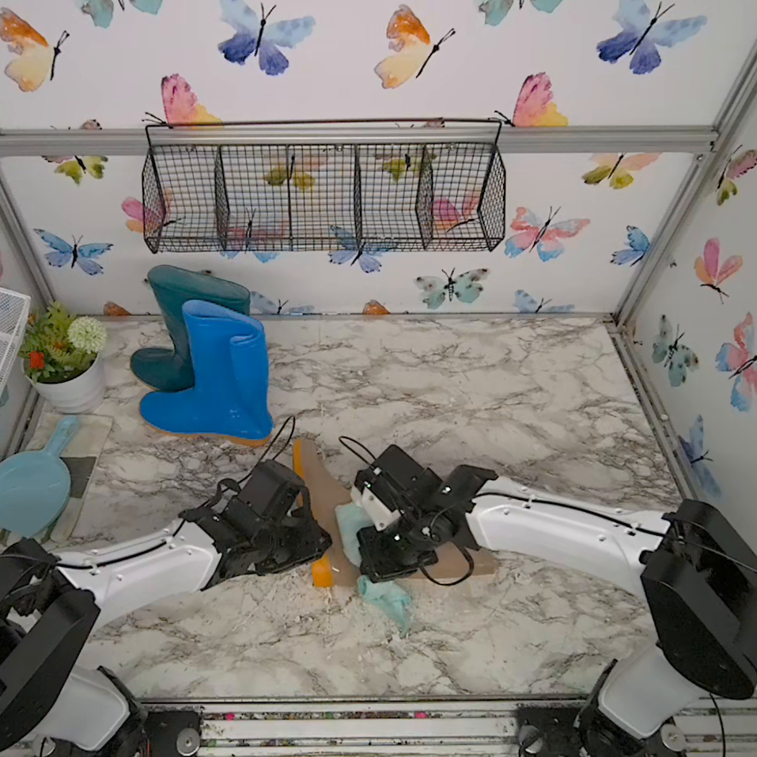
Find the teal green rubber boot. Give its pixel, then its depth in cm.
(161, 369), 108.9 cm
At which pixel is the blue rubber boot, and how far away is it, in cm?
(228, 352), 85.0 cm
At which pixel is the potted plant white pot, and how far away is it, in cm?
(64, 368), 102.8 cm
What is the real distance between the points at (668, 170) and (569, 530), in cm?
78.7
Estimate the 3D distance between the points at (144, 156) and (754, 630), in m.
0.932
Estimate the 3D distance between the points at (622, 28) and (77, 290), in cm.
104.0
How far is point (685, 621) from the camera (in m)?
0.445
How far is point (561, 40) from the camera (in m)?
0.855
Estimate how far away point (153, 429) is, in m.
1.052
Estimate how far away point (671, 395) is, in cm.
114.4
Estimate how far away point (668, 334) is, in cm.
112.9
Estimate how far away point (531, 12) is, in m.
0.831
